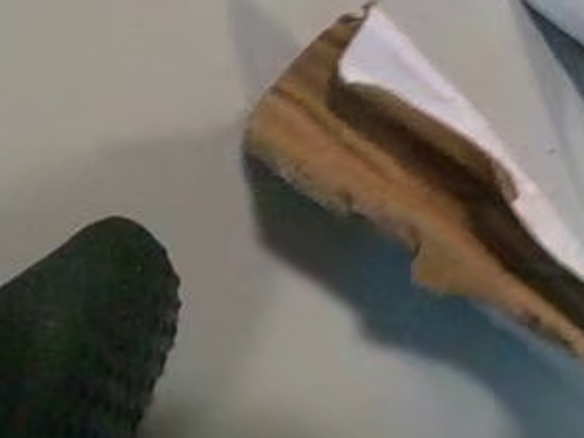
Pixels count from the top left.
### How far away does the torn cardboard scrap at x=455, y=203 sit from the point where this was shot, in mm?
130 mm

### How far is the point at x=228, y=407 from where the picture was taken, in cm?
11.4 cm

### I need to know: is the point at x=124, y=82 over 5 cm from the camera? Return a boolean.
True

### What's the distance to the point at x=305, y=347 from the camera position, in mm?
124 mm

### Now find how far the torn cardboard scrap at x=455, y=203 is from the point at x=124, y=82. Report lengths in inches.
2.1 in

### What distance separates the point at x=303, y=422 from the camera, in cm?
12.0 cm

